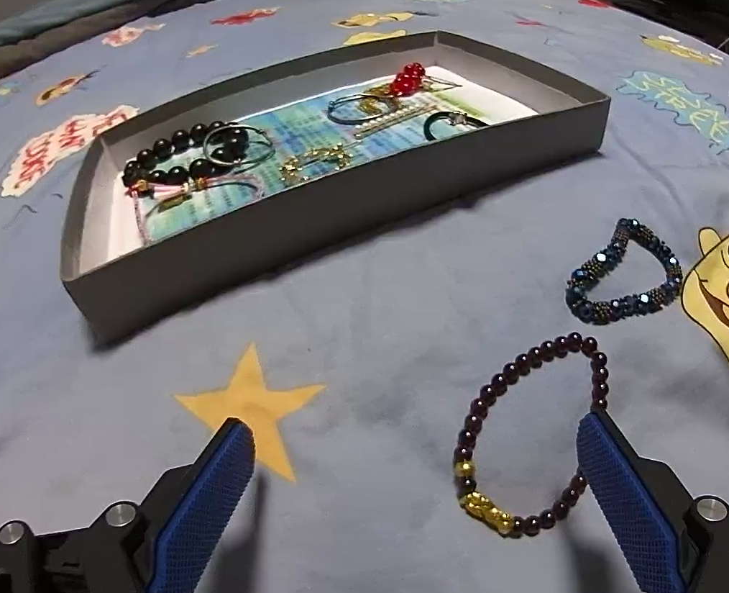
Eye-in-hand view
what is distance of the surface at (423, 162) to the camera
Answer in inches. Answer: 7.2 inches
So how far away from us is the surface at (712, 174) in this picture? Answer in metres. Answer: 0.210 metres
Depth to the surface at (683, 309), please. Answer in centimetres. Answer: 15.7 centimetres
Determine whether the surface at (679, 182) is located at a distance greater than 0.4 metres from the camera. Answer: No
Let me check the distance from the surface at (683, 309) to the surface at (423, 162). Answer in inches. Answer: 5.2 inches
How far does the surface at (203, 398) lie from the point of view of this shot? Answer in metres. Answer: 0.147 metres
